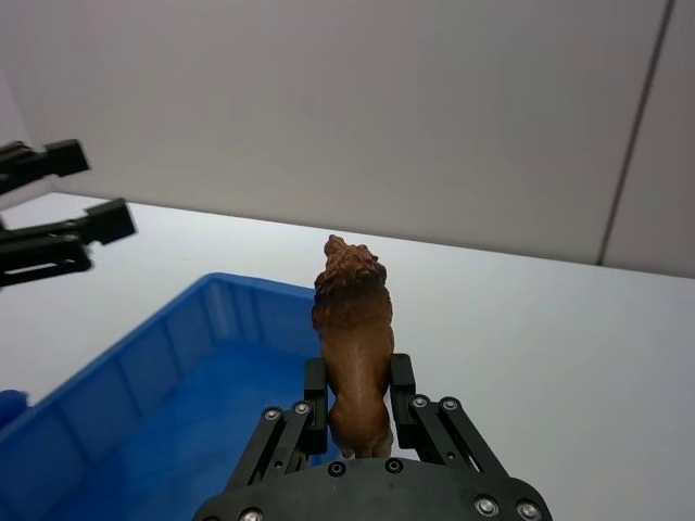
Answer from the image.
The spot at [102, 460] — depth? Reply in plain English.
About 30.8 cm from the camera.

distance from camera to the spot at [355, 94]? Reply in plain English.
Maybe 51.8 cm.

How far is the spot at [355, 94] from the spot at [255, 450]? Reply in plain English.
Roughly 46.9 cm.

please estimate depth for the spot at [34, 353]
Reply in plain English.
Depth: 43.4 cm.

